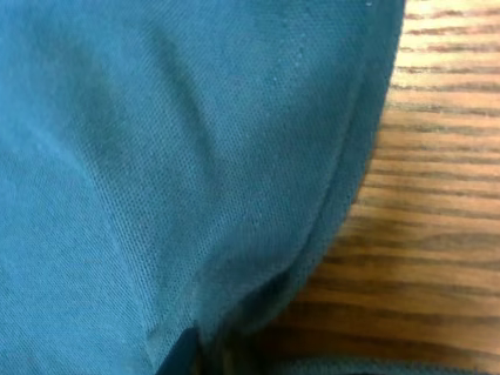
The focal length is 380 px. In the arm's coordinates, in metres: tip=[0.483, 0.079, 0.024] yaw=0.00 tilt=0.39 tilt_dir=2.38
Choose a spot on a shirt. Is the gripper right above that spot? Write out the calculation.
Shirt: at (74, 176)
Going straight down, the gripper lands at: (222, 330)
Gap right in the image ≈ -0.051 m
Gap up in the image ≈ 0.040 m
Image right, in the arm's axes = (cos(yaw), sin(yaw)) = (cos(0.00), sin(0.00)) = (1.000, 0.000)
Image up, in the arm's axes = (-sin(yaw), cos(yaw)) = (0.000, 1.000)
Move = gap right · image right + gap up · image up = -0.051 · (1.000, 0.000) + 0.040 · (0.000, 1.000) = (-0.051, 0.040) m
Goal = tip + move = (0.483, 0.079) + (-0.051, 0.040) = (0.432, 0.119) m
Distance to move = √((-0.051)² + 0.040²) = 0.065 m
Lined up (within 0.02 m)? 0.065 ≥ 0.02, so no
